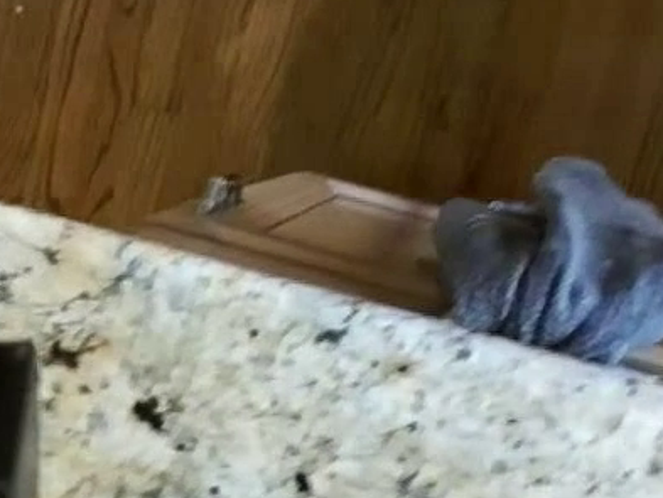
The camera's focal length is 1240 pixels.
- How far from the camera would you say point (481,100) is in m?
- 1.407 m
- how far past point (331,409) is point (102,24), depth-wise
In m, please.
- 0.920 m
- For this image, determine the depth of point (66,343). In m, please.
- 0.556 m
